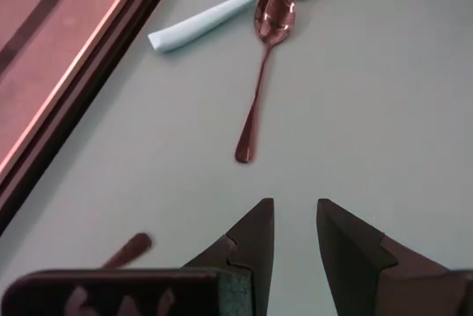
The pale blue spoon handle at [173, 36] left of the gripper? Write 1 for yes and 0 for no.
1
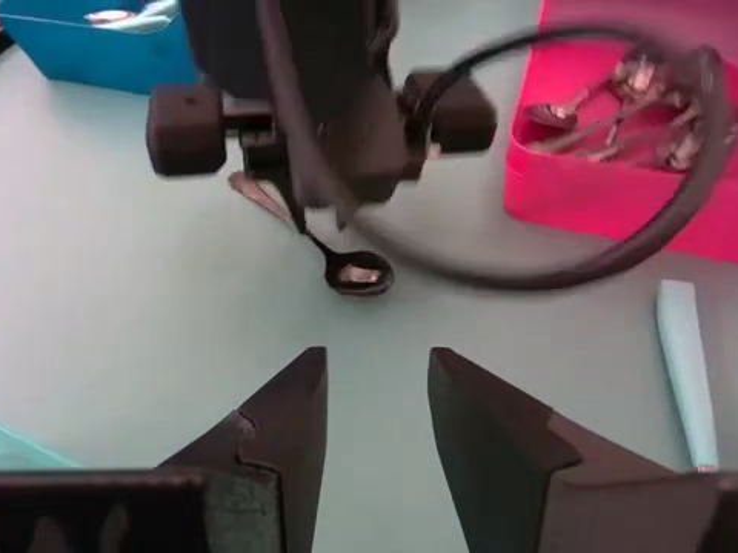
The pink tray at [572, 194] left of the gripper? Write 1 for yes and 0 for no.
0
